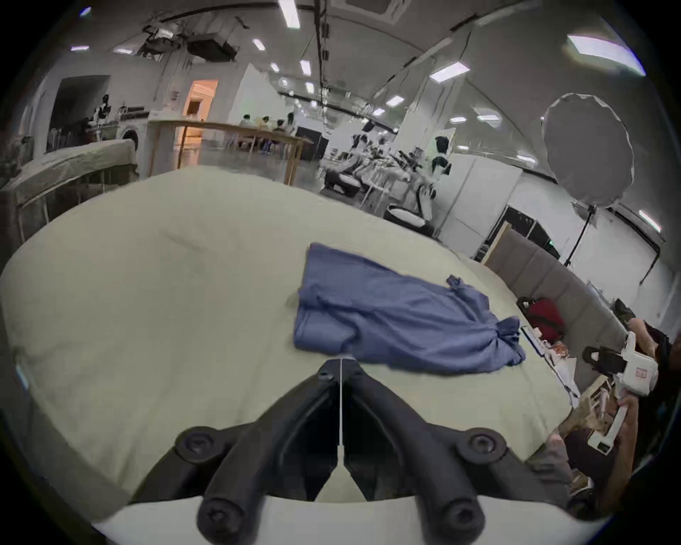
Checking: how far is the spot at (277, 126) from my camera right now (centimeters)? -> 504
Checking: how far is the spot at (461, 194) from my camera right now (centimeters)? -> 294
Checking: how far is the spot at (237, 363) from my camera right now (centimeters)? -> 19
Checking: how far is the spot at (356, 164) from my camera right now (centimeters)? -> 349
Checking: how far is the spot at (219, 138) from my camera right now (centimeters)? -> 473
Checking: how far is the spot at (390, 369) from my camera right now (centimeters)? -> 26
